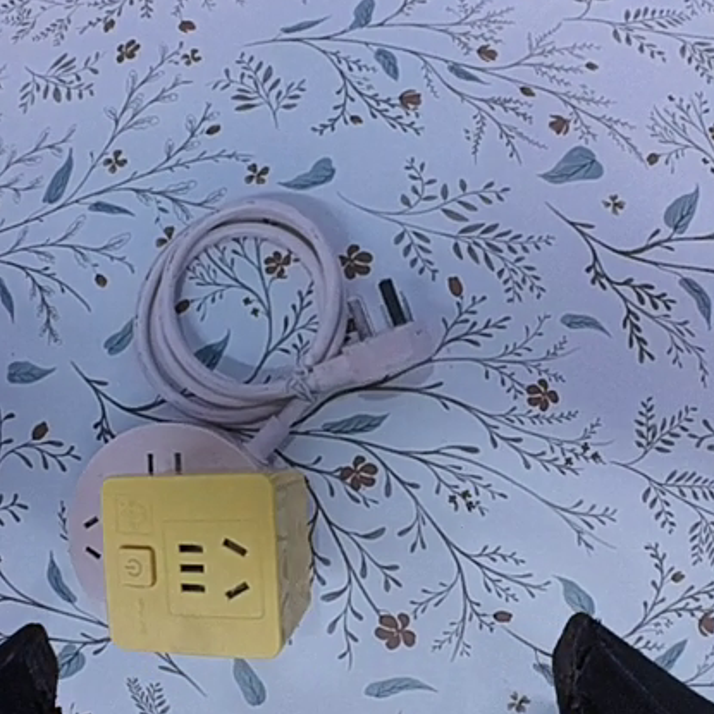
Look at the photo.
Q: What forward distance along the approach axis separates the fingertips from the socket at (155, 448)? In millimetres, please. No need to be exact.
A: 141 millimeters
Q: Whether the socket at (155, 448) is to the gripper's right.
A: no
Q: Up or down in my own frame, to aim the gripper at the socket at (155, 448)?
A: down
